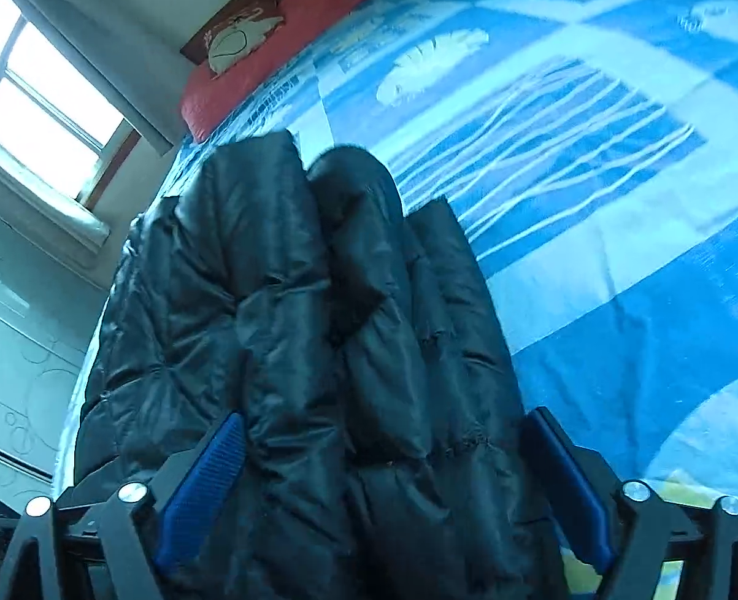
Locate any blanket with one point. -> (662, 224)
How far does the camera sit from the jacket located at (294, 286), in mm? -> 136 millimeters
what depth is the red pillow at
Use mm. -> 1103 millimeters
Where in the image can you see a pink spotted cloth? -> pink spotted cloth not visible
